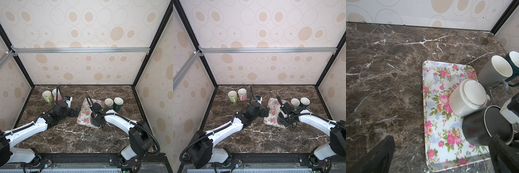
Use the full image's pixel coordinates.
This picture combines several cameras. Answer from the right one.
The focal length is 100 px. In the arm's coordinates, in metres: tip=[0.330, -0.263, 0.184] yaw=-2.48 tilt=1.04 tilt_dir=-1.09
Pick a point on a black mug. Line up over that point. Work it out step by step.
Black mug: at (473, 131)
Going straight down, the gripper lands at: (419, 147)
Offset right in the picture ≈ 0.124 m
Offset up in the picture ≈ 0.030 m
Picture right, in the arm's axes = (cos(yaw), sin(yaw)) = (cos(-2.48), sin(-2.48)) = (-0.789, -0.614)
Picture up, in the arm's axes = (-sin(yaw), cos(yaw)) = (0.614, -0.789)
Move = offset right × picture right + offset up × picture up = 0.124 × (-0.789, -0.614) + 0.030 × (0.614, -0.789) = (-0.079, -0.100) m
New position = tip + move = (0.330, -0.263) + (-0.079, -0.100) = (0.251, -0.363) m
Length of the move = √((-0.079)² + (-0.100)²) = 0.127 m
Lined up to begin with (within 0.02 m)? 0.127 ≥ 0.02, so no
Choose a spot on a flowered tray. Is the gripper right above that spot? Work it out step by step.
Flowered tray: at (425, 104)
Going straight down, the gripper lands at: (419, 147)
Offset right in the picture ≈ 0.006 m
Offset up in the picture ≈ 0.099 m
Picture right, in the arm's axes = (cos(yaw), sin(yaw)) = (cos(-2.48), sin(-2.48)) = (-0.789, -0.614)
Picture up, in the arm's axes = (-sin(yaw), cos(yaw)) = (0.614, -0.789)
Move = offset right × picture right + offset up × picture up = 0.006 × (-0.789, -0.614) + 0.099 × (0.614, -0.789) = (0.056, -0.082) m
New position = tip + move = (0.330, -0.263) + (0.056, -0.082) = (0.386, -0.345) m
Length of the move = √(0.056² + (-0.082)²) = 0.099 m
Lined up (within 0.02 m)? 0.099 ≥ 0.02, so no
